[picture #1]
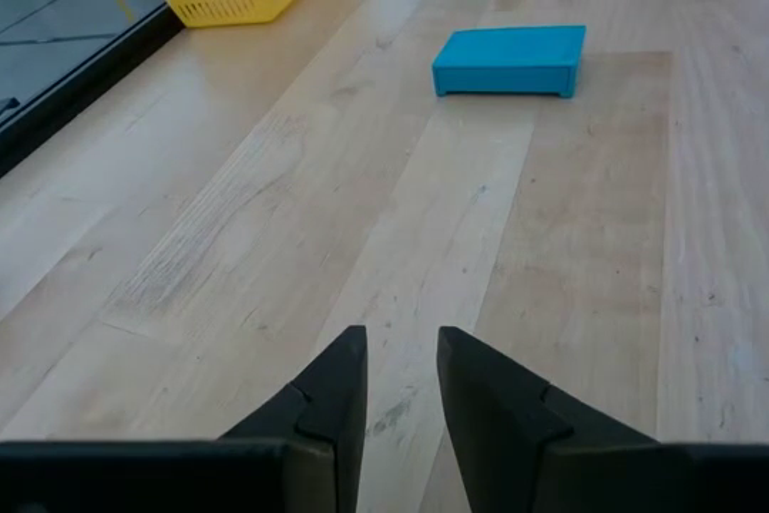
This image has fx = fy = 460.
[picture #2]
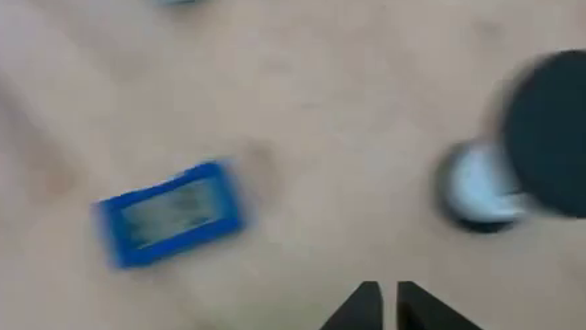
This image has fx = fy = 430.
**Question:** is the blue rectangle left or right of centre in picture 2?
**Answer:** left

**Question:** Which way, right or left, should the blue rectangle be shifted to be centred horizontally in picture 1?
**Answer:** left

